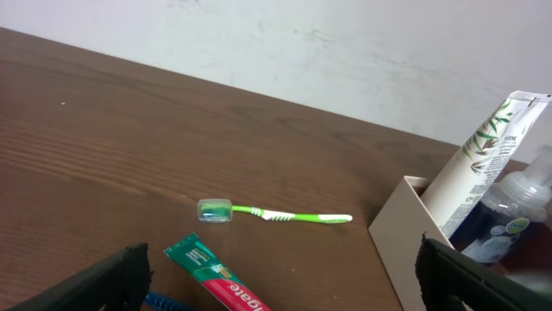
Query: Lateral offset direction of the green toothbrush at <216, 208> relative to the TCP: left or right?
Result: Left.
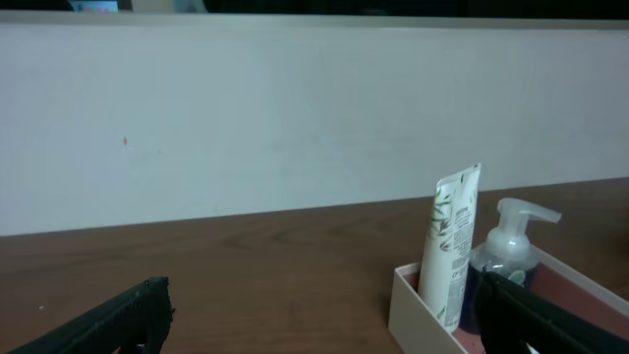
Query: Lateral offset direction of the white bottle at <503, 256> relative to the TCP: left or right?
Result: Right.
